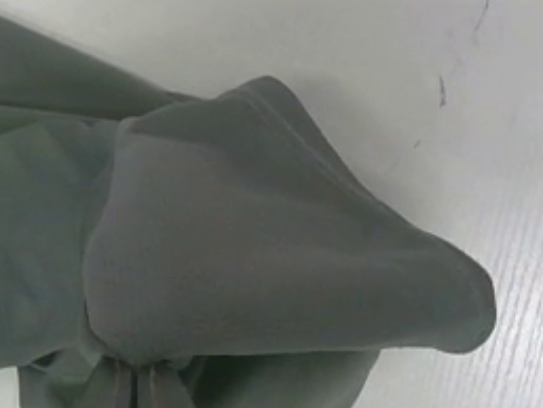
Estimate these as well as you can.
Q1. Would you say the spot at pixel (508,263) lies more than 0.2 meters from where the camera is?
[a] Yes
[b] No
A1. [a] Yes

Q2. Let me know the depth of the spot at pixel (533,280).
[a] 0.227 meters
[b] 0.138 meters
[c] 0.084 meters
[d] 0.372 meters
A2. [d] 0.372 meters

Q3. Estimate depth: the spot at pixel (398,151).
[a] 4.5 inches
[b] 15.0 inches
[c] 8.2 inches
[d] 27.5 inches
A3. [b] 15.0 inches

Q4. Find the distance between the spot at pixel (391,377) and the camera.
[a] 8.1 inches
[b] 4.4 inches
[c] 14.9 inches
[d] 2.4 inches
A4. [c] 14.9 inches

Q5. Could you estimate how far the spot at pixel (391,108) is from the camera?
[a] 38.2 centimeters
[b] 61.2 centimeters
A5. [a] 38.2 centimeters

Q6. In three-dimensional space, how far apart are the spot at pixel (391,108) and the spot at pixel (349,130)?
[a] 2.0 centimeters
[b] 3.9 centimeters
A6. [a] 2.0 centimeters

